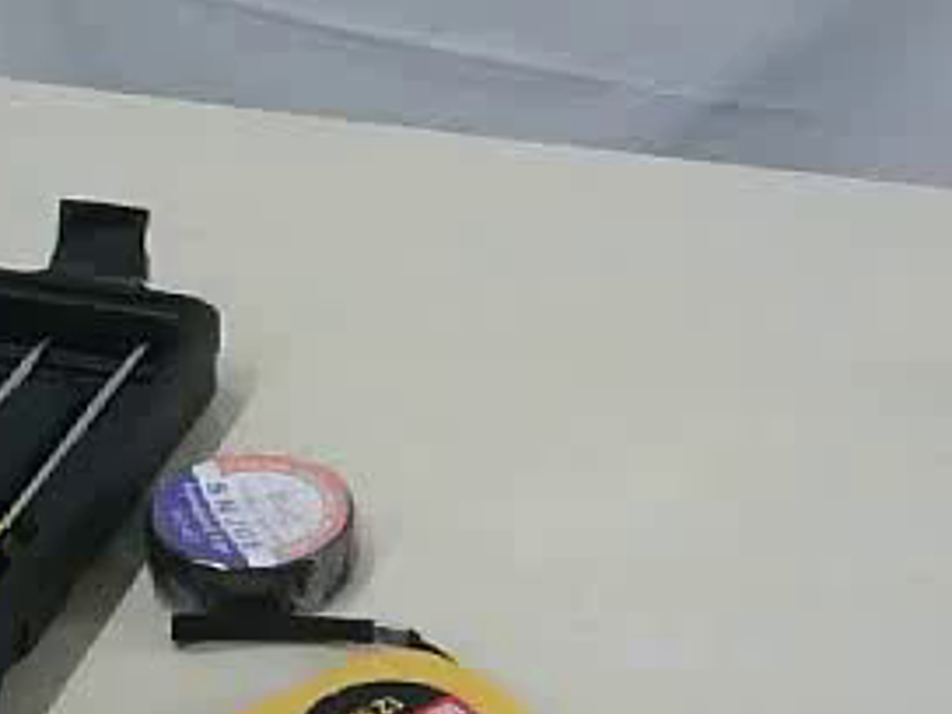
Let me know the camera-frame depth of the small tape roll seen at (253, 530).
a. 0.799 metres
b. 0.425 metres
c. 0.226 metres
b.
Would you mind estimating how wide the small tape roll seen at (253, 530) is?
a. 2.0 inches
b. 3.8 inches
a.
